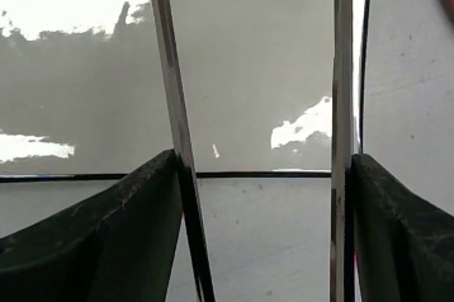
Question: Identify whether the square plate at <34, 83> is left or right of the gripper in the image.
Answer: left

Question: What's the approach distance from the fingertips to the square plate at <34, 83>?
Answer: approx. 74 mm

